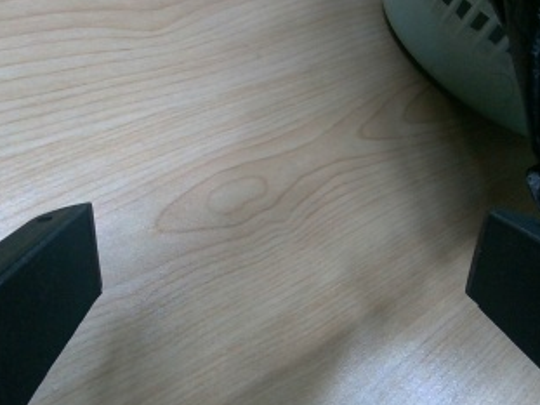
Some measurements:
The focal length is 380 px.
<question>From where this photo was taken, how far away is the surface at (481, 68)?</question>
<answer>7.0in</answer>
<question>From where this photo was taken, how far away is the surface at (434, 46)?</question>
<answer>7.5in</answer>
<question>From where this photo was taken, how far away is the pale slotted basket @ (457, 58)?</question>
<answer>7.2in</answer>
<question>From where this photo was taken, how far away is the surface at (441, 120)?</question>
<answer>7.5in</answer>
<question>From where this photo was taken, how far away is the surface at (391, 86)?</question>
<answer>7.6in</answer>
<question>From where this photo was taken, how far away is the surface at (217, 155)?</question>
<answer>5.8in</answer>
